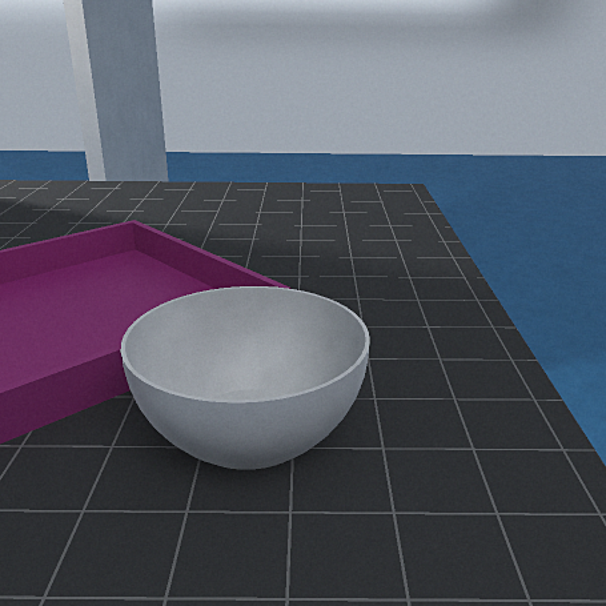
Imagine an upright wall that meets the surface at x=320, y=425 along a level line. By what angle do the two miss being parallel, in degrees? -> 19 degrees
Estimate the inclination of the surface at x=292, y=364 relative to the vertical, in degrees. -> 36 degrees
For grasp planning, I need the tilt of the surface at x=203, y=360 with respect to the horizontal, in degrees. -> 58 degrees
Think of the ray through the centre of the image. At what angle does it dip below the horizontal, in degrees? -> 25 degrees
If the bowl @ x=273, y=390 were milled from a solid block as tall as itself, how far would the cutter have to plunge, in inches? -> 2.2in
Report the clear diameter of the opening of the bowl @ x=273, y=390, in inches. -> 4.8in
